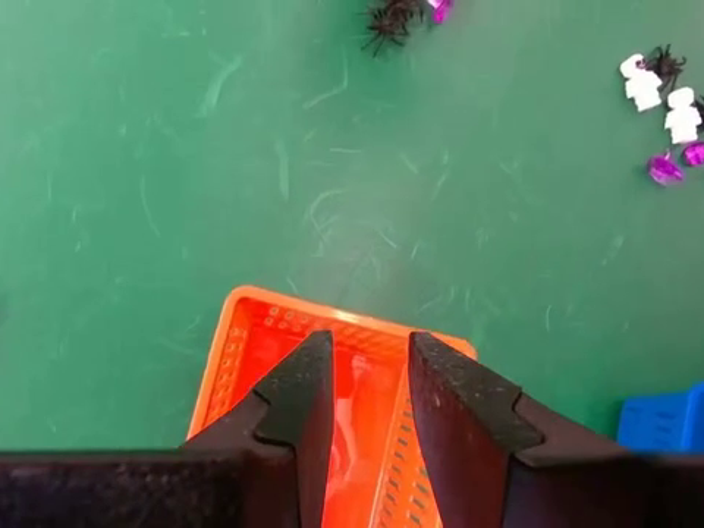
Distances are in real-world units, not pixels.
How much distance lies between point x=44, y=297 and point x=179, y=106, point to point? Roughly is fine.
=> 12cm
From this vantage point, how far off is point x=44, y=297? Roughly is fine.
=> 23cm
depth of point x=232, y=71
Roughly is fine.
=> 26cm
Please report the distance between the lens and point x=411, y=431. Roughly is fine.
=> 24cm
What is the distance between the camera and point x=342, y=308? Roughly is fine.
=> 26cm
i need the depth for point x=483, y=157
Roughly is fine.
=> 29cm
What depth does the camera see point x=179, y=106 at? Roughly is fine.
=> 26cm
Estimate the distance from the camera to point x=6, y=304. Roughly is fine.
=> 23cm
